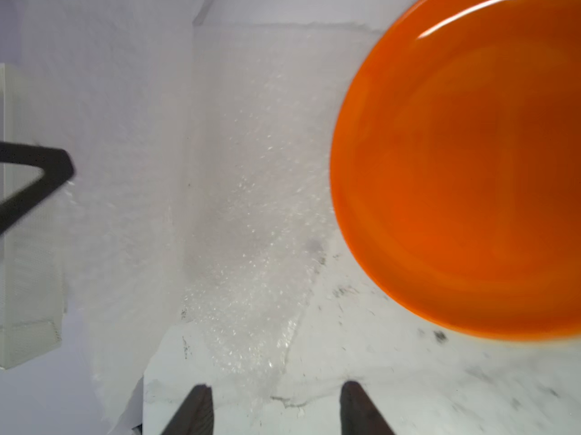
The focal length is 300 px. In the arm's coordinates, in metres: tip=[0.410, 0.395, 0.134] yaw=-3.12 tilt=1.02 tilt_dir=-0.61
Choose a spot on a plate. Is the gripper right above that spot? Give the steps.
Plate: at (525, 149)
Spot straight below the gripper: (445, 339)
Gap right in the picture: about 0.040 m
Gap up in the picture: about 0.086 m
Picture right, in the arm's axes = (cos(yaw), sin(yaw)) = (cos(-3.12), sin(-3.12)) = (-1.000, -0.022)
Picture up, in the arm's axes = (-sin(yaw), cos(yaw)) = (0.022, -1.000)
Move = gap right * picture right + gap up * picture up = 0.040 * (-1.000, -0.022) + 0.086 * (0.022, -1.000) = (-0.038, -0.087) m
New position = tip + move = (0.410, 0.395) + (-0.038, -0.087) = (0.372, 0.308) m
Length of the move = sqrt((-0.038)^2 + (-0.087)^2) = 0.095 m
Lined up (within 0.02 m)? 0.095 >= 0.02, so no
